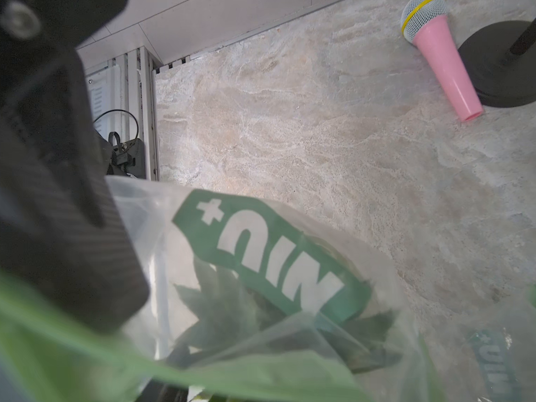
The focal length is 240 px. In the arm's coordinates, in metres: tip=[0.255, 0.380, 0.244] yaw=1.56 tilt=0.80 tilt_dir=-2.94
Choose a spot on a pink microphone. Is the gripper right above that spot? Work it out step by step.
Pink microphone: at (424, 28)
Going straight down, the gripper lands at: (249, 354)
Gap right in the image ≈ 0.203 m
Gap up in the image ≈ 0.350 m
Image right, in the arm's axes = (cos(yaw), sin(yaw)) = (cos(1.56), sin(1.56)) = (0.011, 1.000)
Image up, in the arm's axes = (-sin(yaw), cos(yaw)) = (-1.000, 0.011)
Move = gap right · image right + gap up · image up = 0.203 · (0.011, 1.000) + 0.350 · (-1.000, 0.011) = (-0.348, 0.207) m
Goal = tip + move = (0.255, 0.380) + (-0.348, 0.207) = (-0.093, 0.587) m
Length of the move = √((-0.348)² + 0.207²) = 0.405 m
Lined up (within 0.02 m)? 0.405 ≥ 0.02, so no
